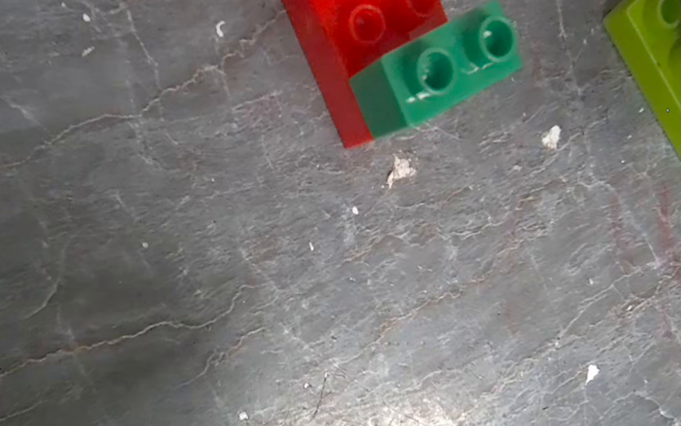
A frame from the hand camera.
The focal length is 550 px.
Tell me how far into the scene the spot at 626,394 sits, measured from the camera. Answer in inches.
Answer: 7.5in.
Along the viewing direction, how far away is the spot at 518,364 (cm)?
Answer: The depth is 17.5cm.
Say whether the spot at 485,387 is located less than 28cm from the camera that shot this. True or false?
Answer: True.
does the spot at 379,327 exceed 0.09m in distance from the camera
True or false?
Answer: True.
